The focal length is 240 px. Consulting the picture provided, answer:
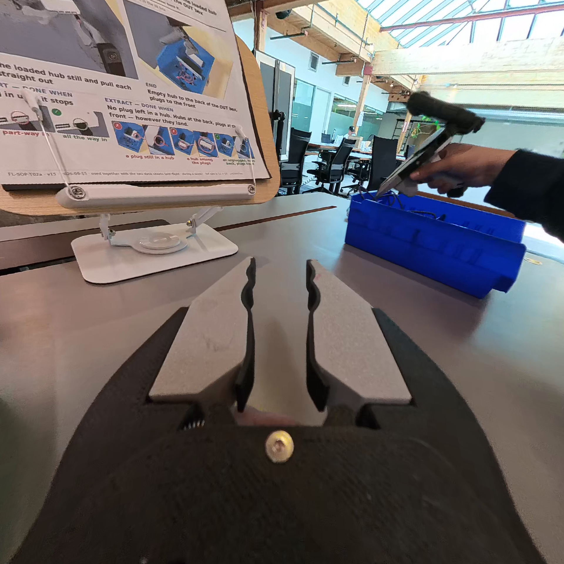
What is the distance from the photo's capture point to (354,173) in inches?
185.67

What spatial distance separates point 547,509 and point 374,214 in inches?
16.00

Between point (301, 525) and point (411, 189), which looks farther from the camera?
point (411, 189)

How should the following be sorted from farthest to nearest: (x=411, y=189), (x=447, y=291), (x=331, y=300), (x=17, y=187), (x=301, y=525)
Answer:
(x=411, y=189)
(x=447, y=291)
(x=17, y=187)
(x=331, y=300)
(x=301, y=525)

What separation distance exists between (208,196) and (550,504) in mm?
399

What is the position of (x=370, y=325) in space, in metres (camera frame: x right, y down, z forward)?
(0.032, 0.016, 0.085)

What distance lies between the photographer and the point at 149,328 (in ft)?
0.816

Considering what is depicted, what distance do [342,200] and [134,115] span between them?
782mm

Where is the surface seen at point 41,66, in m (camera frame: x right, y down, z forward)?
(-0.217, -0.195, 0.214)

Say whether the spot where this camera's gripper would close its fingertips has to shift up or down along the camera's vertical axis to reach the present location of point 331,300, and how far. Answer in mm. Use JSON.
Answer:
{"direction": "down", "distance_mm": 23}

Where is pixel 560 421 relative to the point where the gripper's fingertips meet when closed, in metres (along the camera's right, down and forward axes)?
(0.255, 0.143, 0.064)

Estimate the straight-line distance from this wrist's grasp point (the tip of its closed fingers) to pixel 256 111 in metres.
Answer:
0.321

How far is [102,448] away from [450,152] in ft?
1.809

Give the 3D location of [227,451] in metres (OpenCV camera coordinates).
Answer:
(-0.011, 0.035, 0.049)

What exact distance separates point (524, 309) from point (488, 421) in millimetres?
286

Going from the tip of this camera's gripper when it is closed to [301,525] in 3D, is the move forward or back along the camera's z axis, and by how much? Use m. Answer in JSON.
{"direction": "back", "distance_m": 0.112}

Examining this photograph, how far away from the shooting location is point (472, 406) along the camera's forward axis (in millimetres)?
219

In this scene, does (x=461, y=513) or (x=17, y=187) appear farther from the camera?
(x=17, y=187)

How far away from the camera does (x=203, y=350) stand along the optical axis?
7.5 cm

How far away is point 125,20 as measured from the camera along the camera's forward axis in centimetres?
25.3

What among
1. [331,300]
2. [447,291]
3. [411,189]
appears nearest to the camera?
[331,300]

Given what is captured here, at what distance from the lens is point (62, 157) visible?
0.219 meters

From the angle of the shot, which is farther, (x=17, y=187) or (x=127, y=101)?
(x=127, y=101)

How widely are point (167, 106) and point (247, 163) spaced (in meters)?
0.111

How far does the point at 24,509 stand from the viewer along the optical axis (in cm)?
12.9

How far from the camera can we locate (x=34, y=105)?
211 millimetres

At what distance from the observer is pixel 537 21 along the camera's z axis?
4.675 metres
